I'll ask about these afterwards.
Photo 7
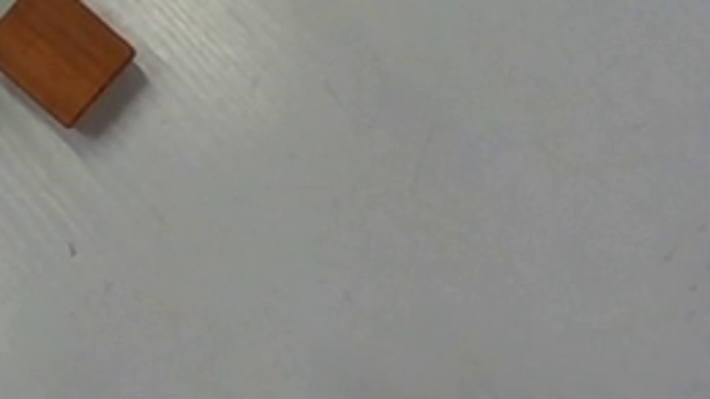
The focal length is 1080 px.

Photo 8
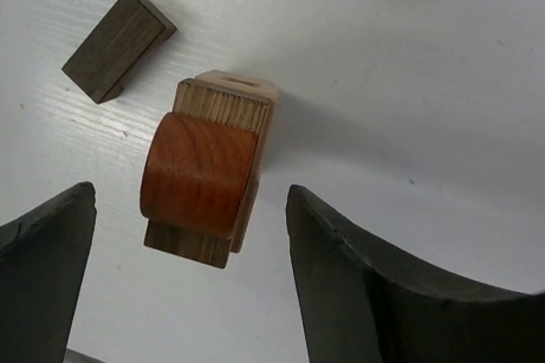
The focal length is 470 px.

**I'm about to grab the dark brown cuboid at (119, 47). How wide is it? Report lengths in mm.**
Roughly 29 millimetres.

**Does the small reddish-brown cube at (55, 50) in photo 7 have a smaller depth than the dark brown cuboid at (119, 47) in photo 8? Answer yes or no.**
No.

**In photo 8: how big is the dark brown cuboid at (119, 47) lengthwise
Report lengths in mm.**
Roughly 62 millimetres.

